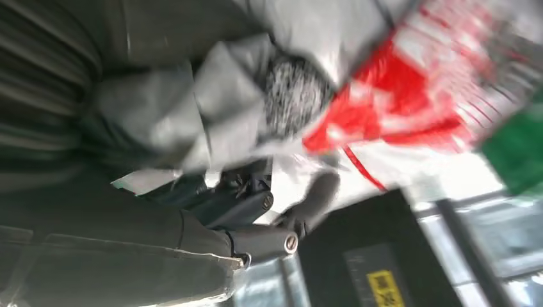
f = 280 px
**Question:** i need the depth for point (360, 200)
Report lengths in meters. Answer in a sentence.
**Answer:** Measured from the camera, point (360, 200) is 0.288 meters away.

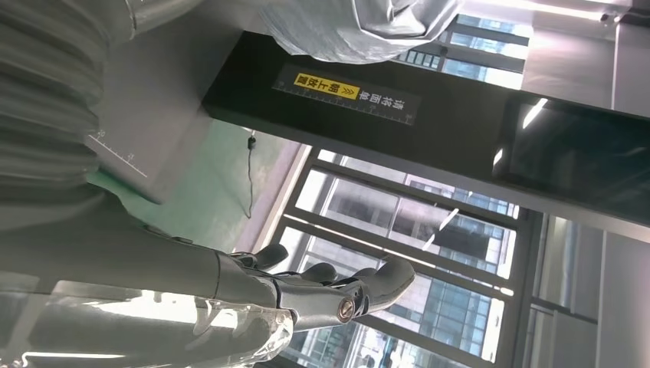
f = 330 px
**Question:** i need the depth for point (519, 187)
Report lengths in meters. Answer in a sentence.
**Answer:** Measured from the camera, point (519, 187) is 0.332 meters away.

